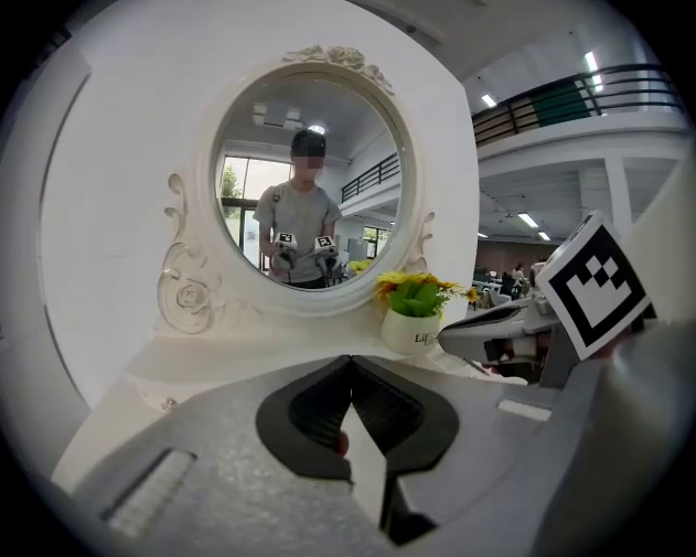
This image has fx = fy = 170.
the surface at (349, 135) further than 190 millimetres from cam Yes
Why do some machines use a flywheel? A flywheel stores rotational energy and helps keep the machine's speed steady.
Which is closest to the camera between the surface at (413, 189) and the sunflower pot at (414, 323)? The sunflower pot at (414, 323) is the nearer one.
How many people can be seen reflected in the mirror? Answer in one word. One
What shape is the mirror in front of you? Round or oval
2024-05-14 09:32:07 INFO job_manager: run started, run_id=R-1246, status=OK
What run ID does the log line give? R-1246
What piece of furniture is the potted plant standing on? A white dressing table
